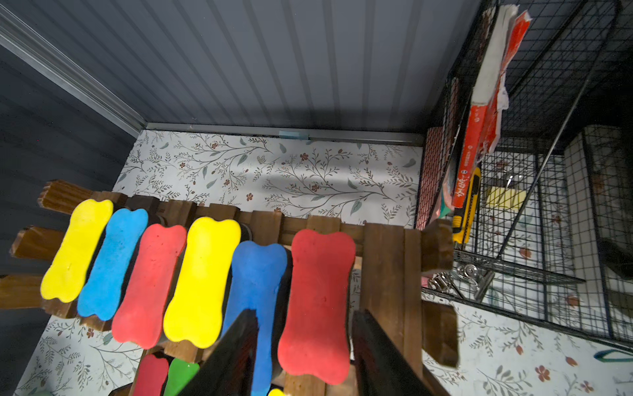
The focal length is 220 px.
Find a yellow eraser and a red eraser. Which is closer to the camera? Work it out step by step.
Yellow eraser: at (64, 278), depth ≈ 16.3 cm
Red eraser: at (313, 351), depth ≈ 11.3 cm
Comparison: 11.3 < 16.3
Answer: red eraser
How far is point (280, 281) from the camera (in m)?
0.130
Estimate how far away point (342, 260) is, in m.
0.127
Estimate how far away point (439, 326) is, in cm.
10.6
